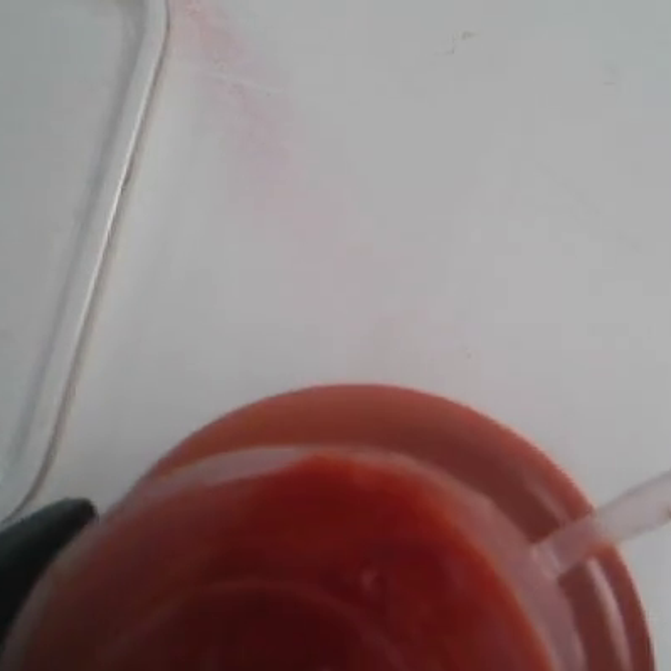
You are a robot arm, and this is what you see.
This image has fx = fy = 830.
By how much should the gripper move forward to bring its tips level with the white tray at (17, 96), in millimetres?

187 mm

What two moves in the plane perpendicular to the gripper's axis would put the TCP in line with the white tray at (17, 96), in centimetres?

13 cm left; 6 cm up

